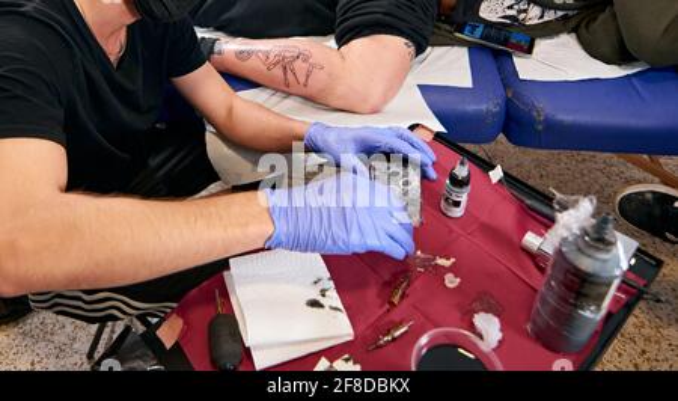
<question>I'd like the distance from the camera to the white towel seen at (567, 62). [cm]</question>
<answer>132.6</answer>
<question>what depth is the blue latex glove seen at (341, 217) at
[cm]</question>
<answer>80.0</answer>
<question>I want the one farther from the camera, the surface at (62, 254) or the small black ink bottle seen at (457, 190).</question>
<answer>small black ink bottle seen at (457, 190)</answer>
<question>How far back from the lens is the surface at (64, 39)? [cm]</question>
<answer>81.8</answer>
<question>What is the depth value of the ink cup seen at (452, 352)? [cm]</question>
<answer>73.9</answer>
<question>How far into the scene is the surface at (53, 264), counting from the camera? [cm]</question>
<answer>70.9</answer>
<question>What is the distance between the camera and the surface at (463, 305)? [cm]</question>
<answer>77.5</answer>
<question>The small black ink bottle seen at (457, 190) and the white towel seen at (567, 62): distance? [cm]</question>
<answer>63.0</answer>
